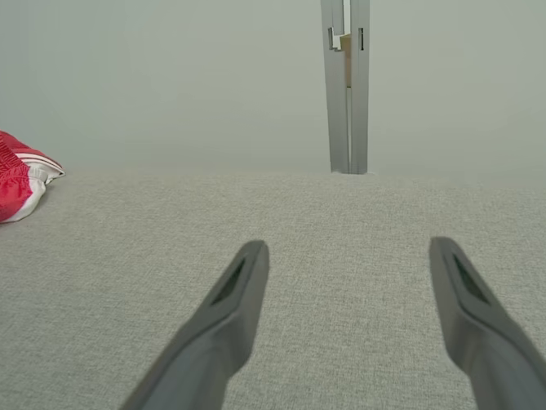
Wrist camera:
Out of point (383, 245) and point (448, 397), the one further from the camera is point (383, 245).
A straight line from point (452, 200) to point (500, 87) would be thirty-seven centimetres long.
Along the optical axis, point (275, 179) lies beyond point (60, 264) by thirteen centimetres.
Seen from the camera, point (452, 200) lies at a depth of thirty-nine centimetres.
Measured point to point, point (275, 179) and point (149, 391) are forty-three centimetres apart.
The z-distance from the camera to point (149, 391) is seven centimetres.
